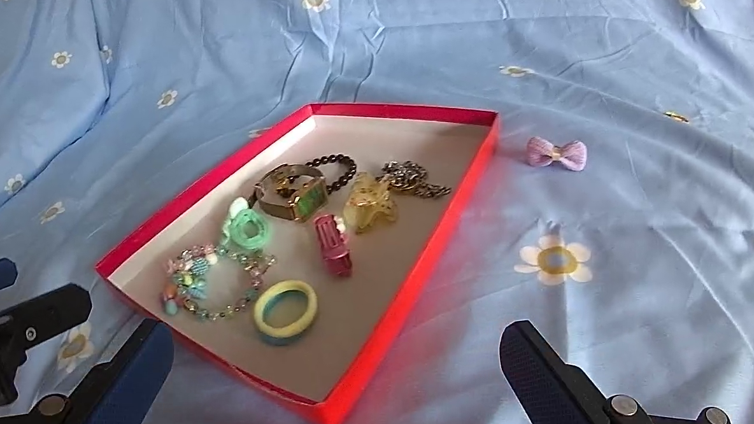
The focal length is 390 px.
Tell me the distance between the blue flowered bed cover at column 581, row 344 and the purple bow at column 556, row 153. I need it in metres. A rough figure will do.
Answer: 0.16 m
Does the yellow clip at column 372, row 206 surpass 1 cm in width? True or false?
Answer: True
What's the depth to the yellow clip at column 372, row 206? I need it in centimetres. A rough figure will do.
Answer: 26 cm
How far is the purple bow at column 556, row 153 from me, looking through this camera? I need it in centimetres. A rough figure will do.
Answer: 26 cm
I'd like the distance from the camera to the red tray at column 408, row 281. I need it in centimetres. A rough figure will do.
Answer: 18 cm
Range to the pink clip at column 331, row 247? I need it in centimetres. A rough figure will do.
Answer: 24 cm
